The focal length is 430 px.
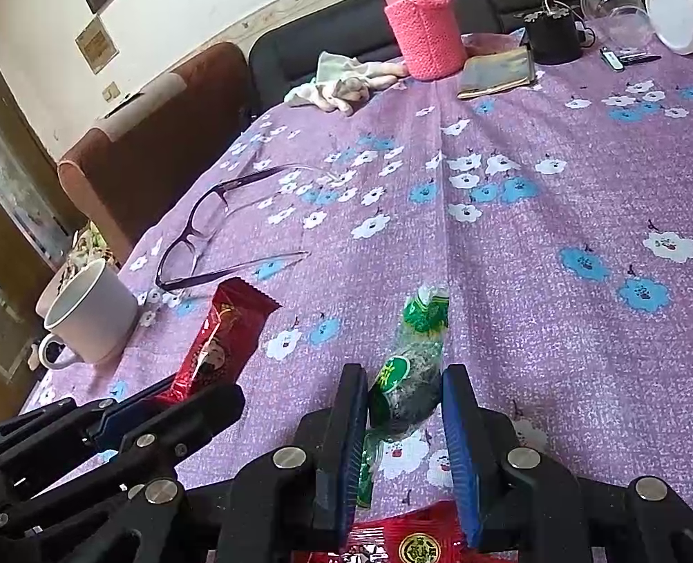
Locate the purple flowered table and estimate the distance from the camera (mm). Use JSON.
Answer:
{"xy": [544, 273], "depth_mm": 190}

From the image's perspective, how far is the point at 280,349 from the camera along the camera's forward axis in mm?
251

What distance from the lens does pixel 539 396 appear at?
0.153 m

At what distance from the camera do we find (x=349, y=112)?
0.505 m

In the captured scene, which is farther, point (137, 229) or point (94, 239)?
point (94, 239)

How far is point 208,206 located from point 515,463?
0.458 meters

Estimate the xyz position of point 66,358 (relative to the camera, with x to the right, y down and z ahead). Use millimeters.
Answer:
(-258, 71, 323)

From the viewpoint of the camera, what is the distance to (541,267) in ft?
0.635

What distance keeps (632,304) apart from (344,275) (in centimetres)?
17.1

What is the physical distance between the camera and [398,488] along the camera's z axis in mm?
156

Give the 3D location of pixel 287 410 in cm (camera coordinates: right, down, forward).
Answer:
(-3.2, 6.7, 21.4)

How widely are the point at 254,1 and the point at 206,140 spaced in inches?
27.15

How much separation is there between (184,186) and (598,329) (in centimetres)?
156.2

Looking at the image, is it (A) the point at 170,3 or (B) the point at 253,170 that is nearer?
(B) the point at 253,170

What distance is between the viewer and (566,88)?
12.52 inches

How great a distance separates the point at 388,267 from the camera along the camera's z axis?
0.253 metres

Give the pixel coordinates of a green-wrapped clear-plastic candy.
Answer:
[410, 376]

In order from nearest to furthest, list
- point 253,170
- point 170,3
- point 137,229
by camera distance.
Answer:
point 253,170 < point 137,229 < point 170,3

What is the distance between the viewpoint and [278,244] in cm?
34.1
